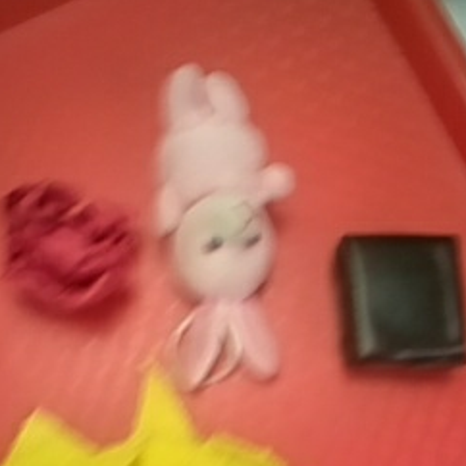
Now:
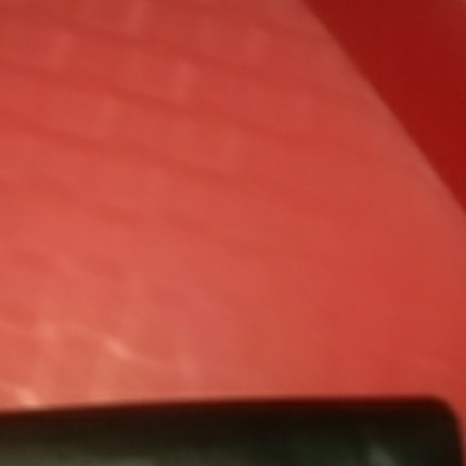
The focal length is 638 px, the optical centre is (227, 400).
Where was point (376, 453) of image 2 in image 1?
[440, 247]
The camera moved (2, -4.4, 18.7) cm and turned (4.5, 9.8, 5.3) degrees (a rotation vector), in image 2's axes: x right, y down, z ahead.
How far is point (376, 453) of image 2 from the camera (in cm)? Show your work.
In image 1: (440, 247)
Lens distortion: small
Corrected for the turn = (440, 247) rotated by (-4.5, -9.8, -5.3) degrees = (310, 291)
Parallax in y = 291 - 453 = -162 px
Pixels from centre = 291 - 400 = -109 px
Depth = (focal length * move down - pixels from centre * move ahead) / parallax = (638 * (-4.4) - (-109) * 18.7) / (-162) = (-2807.2 - (-2038.3)) / (-162) = -768.9 / (-162) = 4.7 cm
